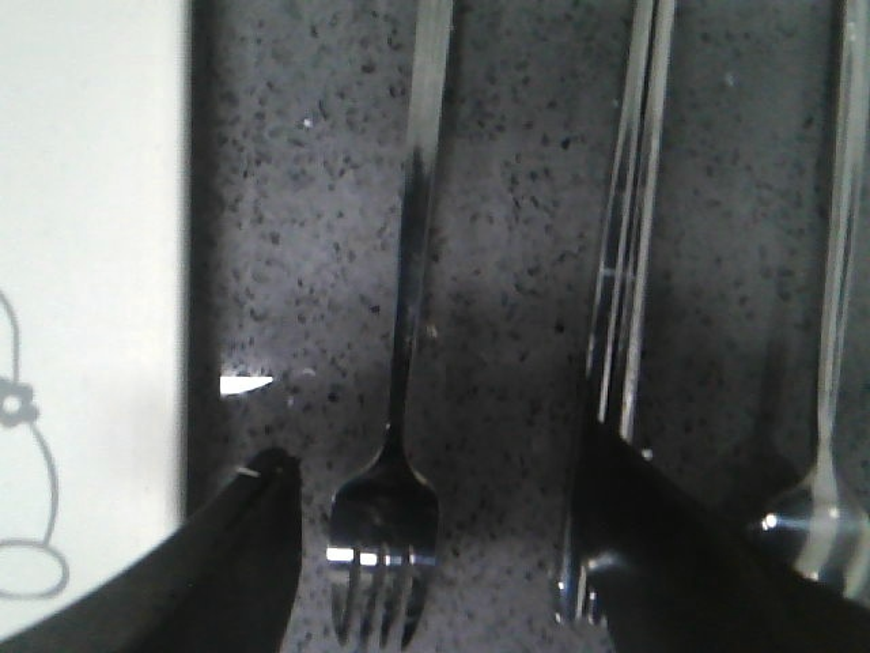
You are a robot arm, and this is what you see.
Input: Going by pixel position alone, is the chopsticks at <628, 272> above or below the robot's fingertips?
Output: The chopsticks at <628, 272> appears above the robot's fingertips in the photo.
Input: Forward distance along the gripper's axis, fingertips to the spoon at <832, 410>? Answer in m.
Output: 0.044 metres from the fingertips.
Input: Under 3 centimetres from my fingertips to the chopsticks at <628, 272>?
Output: No.
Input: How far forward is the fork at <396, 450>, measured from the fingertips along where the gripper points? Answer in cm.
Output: It's 3.5 centimetres.
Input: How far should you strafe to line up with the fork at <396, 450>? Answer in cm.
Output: Roughly 1.1 centimetres left.
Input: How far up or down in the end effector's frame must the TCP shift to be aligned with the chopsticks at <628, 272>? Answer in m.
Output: You'd move 0.025 metres up.
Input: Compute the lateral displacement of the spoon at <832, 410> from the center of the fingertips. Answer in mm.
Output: 92 millimetres right, roughly.
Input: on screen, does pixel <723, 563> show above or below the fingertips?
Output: In the 2D image, pixel <723, 563> is below the fingertips.
